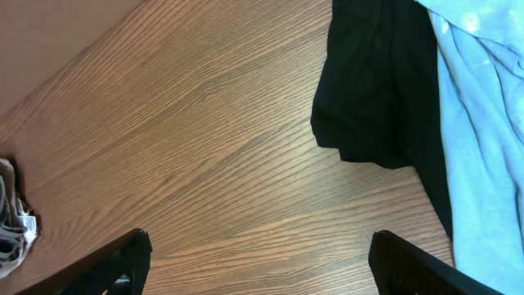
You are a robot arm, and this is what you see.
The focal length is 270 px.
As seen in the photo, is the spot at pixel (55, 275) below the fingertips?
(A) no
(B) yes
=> B
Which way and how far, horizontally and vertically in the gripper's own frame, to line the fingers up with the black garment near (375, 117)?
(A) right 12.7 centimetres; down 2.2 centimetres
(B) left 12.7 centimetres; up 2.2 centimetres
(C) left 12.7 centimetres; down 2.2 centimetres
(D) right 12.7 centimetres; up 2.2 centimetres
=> A
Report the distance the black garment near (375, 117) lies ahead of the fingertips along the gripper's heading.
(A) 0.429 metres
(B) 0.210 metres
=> B
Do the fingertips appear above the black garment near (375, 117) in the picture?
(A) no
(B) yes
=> A
